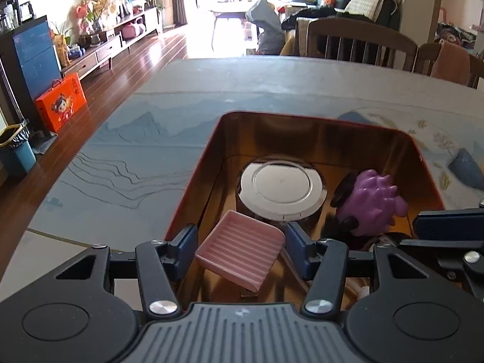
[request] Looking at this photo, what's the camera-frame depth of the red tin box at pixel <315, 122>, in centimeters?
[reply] It's 24 cm away.
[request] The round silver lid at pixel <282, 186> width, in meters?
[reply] 0.07 m or so.
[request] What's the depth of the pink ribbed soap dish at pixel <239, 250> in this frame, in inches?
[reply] I'd say 6 in.
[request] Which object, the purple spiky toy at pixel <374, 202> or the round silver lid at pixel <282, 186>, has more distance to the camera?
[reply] It would be the round silver lid.
